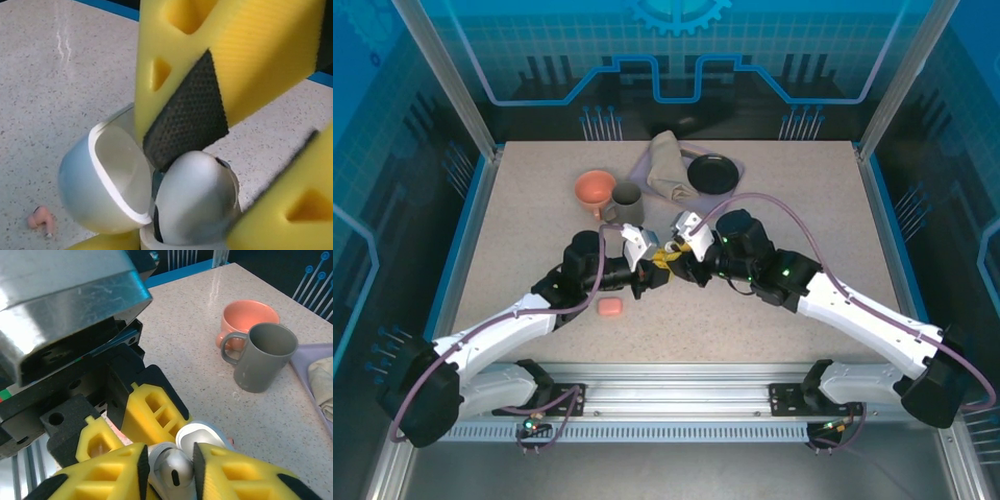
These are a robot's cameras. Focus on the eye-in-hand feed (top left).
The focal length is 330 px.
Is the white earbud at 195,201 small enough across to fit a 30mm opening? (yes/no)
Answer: Yes
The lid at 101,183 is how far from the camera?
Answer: Approx. 55mm
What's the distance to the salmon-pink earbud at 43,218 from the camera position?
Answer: Approx. 315mm
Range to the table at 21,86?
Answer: Approx. 474mm
